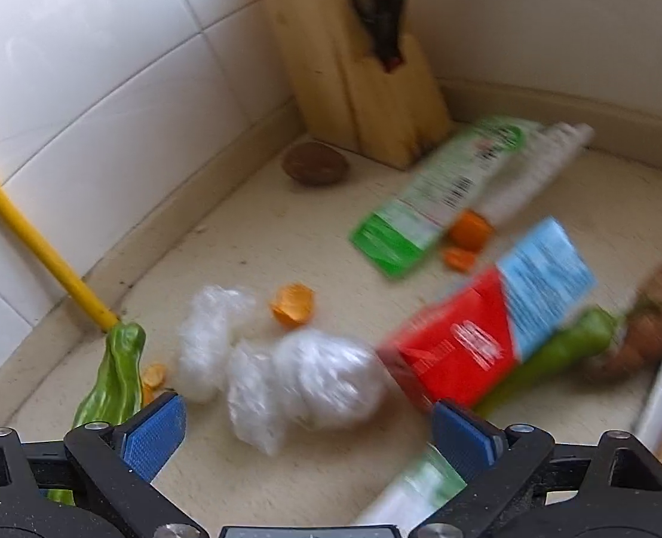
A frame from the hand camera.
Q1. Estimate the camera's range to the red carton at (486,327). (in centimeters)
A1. That's 19.3 cm.

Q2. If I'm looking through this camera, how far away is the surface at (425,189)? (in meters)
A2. Somewhere near 0.348 m.

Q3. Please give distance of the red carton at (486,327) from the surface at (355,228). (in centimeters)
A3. 19.2 cm

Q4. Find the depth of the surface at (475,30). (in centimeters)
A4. Estimated at 35.1 cm.

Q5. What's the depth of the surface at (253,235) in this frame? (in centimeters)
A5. 41.2 cm or so.

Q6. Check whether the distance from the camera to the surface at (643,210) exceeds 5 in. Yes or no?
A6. yes

